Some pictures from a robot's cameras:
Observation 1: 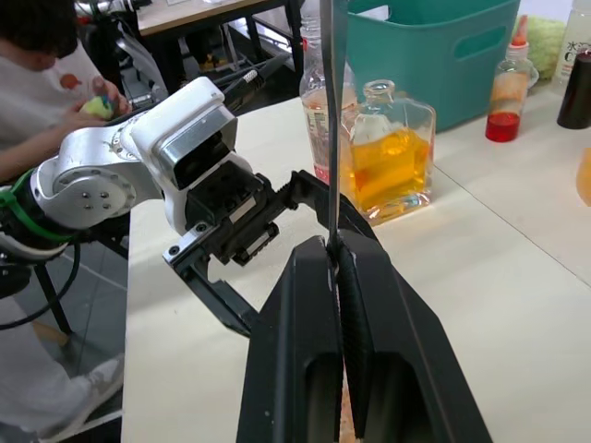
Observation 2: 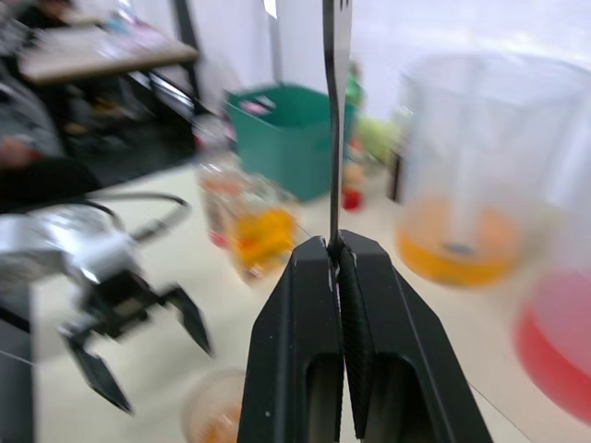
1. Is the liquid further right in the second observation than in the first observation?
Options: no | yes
no
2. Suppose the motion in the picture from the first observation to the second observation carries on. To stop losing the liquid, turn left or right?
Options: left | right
left
